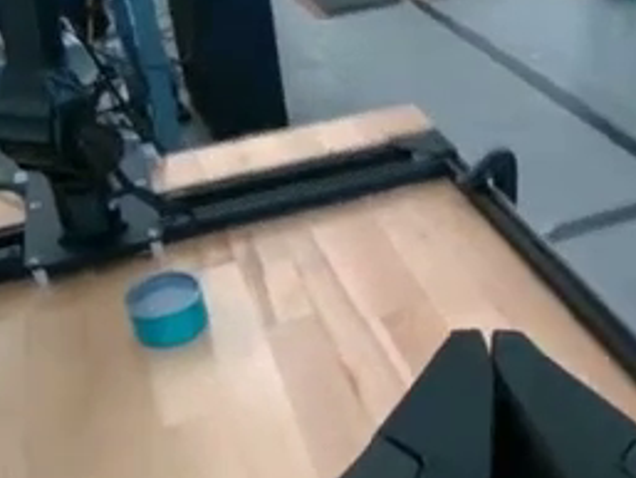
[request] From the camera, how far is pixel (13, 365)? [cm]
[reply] 68.0 cm
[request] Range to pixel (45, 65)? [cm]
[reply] 69.3 cm
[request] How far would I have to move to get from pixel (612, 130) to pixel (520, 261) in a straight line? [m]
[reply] 2.310 m
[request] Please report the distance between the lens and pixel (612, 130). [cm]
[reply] 280.6 cm
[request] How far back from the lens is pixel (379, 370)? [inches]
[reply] 24.5 in
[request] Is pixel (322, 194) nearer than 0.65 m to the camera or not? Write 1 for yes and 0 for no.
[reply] 0
